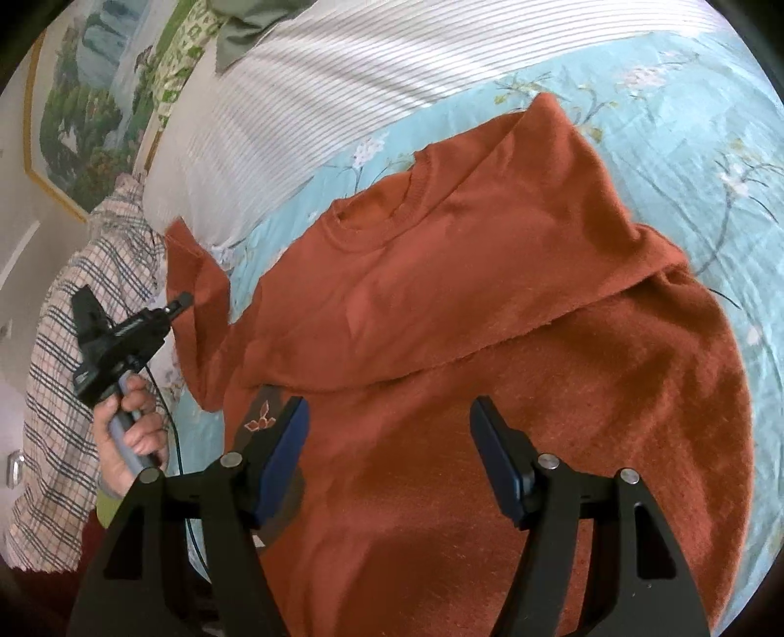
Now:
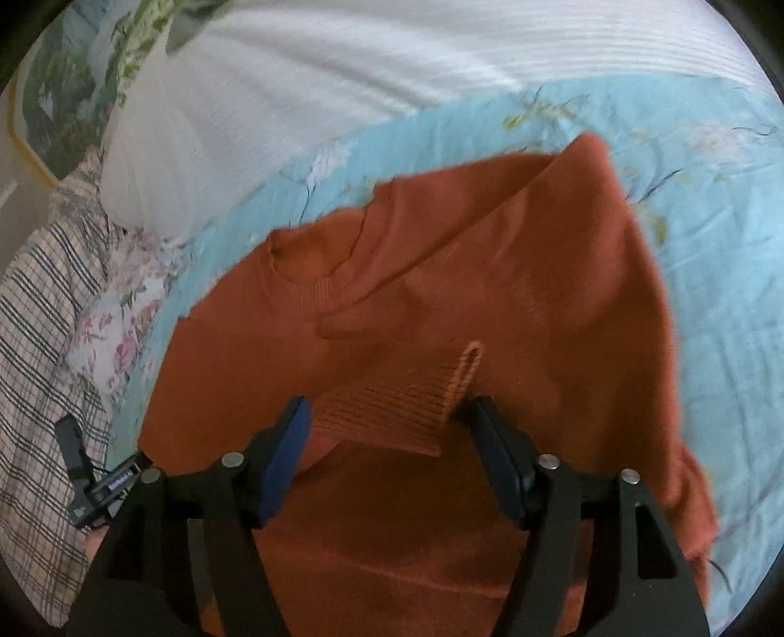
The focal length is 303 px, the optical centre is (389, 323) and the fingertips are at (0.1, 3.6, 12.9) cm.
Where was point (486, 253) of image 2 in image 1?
[495, 171]
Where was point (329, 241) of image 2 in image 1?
[385, 195]
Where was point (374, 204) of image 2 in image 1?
[416, 165]
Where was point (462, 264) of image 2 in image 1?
[481, 181]
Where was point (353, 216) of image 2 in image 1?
[401, 175]
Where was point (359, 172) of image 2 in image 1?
[395, 152]
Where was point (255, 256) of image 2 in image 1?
[320, 222]
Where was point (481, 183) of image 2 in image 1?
[486, 135]
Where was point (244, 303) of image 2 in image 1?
[316, 256]
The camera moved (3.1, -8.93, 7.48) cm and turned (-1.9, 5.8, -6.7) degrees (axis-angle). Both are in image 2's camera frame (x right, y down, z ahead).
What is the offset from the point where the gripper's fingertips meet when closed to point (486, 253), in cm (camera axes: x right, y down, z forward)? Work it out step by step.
In image 1: (495, 171)
Lens distortion: too large to triangulate
Estimated depth ≈ 15.1 cm
Right of the camera ≈ 5.1 cm
Down from the camera ≈ -3.7 cm
Offset = (right, down, depth) − fingertips = (5.1, -3.7, 15.1) − (0.1, 3.6, 12.9) = (5.0, -7.3, 2.2) cm
Is that point where the fingertips would close? no
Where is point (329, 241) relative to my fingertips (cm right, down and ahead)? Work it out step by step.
In image 1: (385, 195)
Lens distortion: too large to triangulate
Estimated depth ≈ 24.3 cm
Right of the camera ≈ -5.1 cm
Down from the camera ≈ -6.8 cm
Offset = (right, down, depth) − fingertips = (-5.1, -6.8, 24.3) − (0.1, 3.6, 12.9) = (-5.2, -10.4, 11.4) cm
Is that point where the fingertips would close? no
